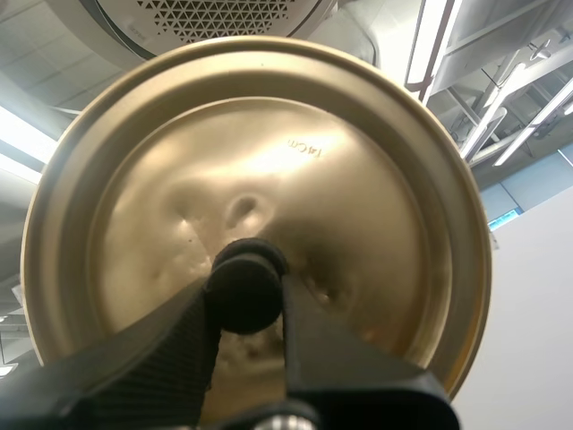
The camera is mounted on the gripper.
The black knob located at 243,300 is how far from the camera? 4.6 in.
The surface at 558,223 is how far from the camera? 16.8 in.
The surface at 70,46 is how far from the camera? 35.3 in.
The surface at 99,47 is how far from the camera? 22.8 in.
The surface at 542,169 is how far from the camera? 115.4 in.
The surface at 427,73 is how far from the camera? 43.0 in.
